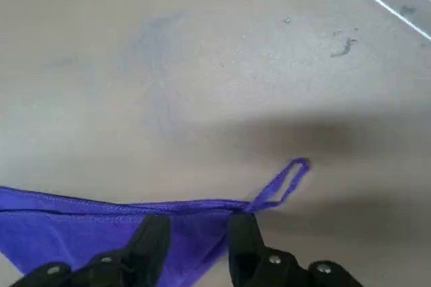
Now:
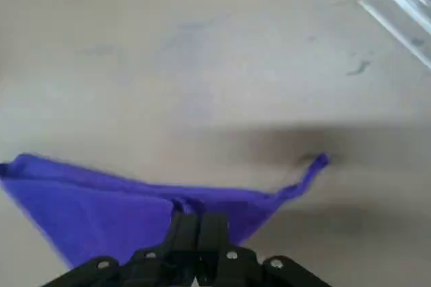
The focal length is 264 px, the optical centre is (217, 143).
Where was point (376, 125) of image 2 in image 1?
[370, 112]
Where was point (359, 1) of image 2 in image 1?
out of view
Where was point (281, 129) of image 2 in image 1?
[262, 125]
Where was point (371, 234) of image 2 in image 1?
[374, 238]
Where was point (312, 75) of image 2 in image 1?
[291, 60]
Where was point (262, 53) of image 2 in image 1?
[234, 41]
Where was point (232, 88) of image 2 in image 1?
[205, 83]
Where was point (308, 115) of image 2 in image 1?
[290, 107]
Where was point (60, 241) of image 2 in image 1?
hidden
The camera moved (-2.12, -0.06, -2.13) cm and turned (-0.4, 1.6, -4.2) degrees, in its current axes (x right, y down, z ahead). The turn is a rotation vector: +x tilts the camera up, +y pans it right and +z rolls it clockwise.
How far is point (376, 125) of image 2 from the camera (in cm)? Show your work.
Match in image 1: (370, 112)
Lens distortion: small
With the camera's turn undone = (370, 112) rotated by (0.4, -1.6, 4.2) degrees = (362, 121)
Parallax in x = 362 - 376 = -14 px
Pixels from centre = 362 - 217 = 145 px
Depth = (focal length * move right - pixels from centre * move ahead) / parallax = (264 * (-2.12) - 145 * (-2.13)) / (-14) = (-559.68 - (-308.85)) / (-14) = -250.83 / (-14) = 17.9 cm
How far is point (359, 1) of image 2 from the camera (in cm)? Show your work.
Match in image 1: out of view, so can't triangulate
Depth: about 16.5 cm
